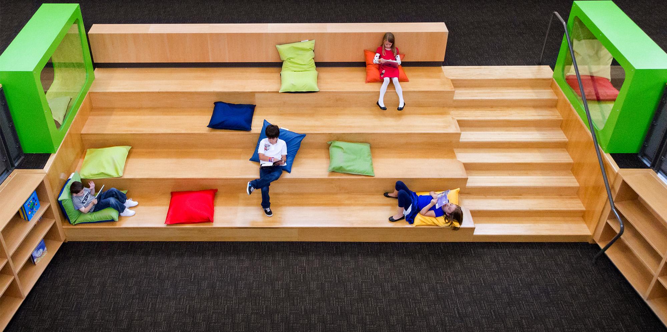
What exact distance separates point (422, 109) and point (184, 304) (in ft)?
10.7

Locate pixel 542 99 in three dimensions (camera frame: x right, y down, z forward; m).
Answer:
(2.37, -0.76, 6.27)

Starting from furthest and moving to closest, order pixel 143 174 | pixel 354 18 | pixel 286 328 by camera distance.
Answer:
pixel 354 18 → pixel 143 174 → pixel 286 328

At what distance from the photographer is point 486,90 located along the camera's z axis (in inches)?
252

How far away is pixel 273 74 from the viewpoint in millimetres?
6320

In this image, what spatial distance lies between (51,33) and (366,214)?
3.49m

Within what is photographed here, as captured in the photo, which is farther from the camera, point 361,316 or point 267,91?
point 267,91

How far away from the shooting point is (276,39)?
623 centimetres

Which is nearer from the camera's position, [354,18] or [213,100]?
[213,100]

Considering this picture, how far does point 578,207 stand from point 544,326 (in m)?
1.49

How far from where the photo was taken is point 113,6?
7680mm

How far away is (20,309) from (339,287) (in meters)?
2.74

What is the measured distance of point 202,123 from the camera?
5.89 metres

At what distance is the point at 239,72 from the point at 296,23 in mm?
1017

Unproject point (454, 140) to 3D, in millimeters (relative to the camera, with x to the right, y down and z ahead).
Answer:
(1290, -268, 5906)

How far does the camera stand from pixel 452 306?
4848mm

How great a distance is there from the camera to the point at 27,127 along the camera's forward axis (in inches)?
196

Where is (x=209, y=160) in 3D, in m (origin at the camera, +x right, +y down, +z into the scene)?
(-1.28, -0.05, 5.72)

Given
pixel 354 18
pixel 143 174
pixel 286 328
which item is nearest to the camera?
pixel 286 328

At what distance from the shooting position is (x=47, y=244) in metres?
5.23

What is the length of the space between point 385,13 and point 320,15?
35.5 inches

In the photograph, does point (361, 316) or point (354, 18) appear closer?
point (361, 316)

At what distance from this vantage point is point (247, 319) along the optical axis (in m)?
4.70
